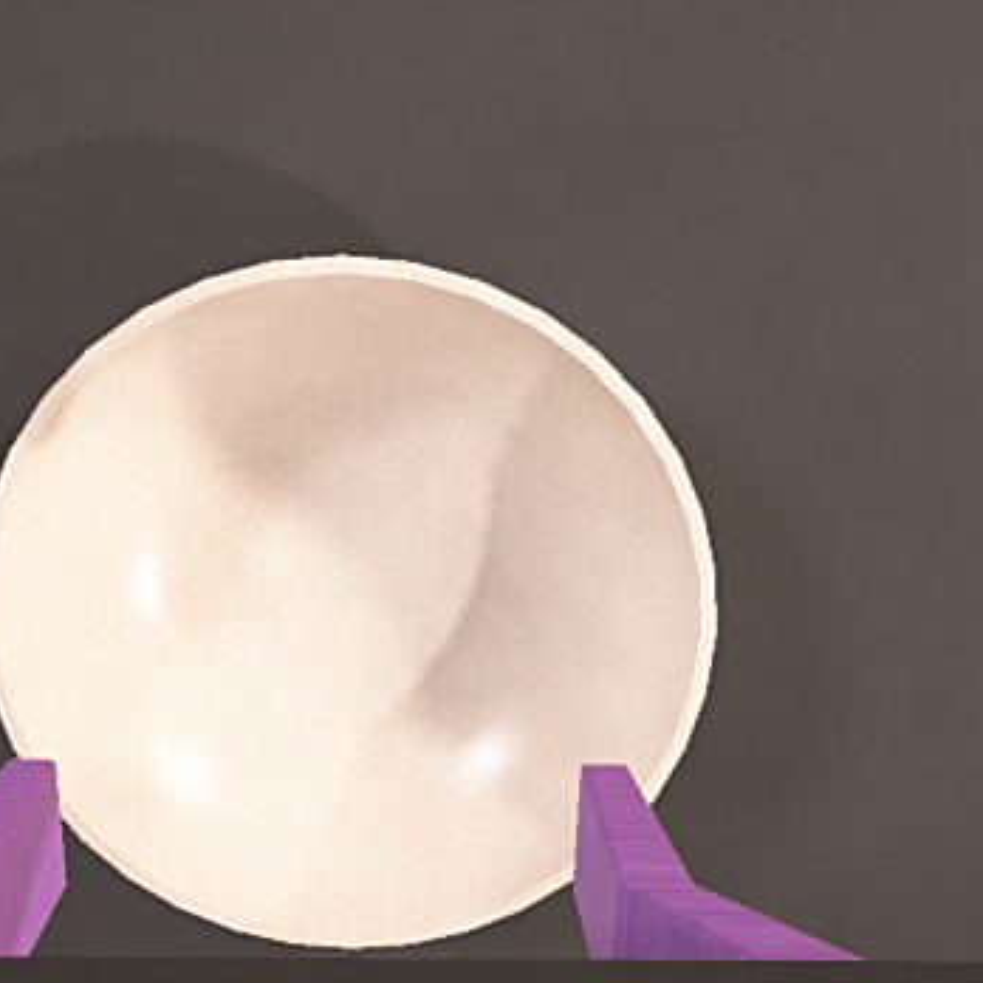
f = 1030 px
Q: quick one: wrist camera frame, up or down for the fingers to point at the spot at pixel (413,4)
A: up
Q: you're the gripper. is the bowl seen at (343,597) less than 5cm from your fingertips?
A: no
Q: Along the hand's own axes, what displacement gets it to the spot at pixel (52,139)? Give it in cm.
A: left by 6.4, up by 9.2, forward by 11.5
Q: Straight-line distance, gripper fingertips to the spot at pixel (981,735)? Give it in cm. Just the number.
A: 19.6
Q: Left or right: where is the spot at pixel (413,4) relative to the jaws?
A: right
